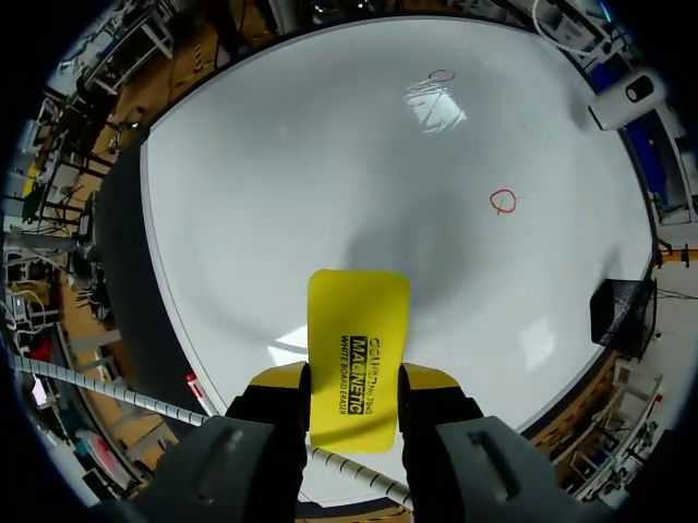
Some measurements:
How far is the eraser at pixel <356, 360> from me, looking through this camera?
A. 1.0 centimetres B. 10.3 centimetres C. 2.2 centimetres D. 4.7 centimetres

B

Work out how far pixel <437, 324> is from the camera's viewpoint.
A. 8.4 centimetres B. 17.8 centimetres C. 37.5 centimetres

B

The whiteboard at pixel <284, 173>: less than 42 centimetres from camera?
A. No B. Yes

B

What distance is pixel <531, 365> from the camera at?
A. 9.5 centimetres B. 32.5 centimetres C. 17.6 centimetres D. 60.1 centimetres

C

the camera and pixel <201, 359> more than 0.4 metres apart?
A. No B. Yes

A

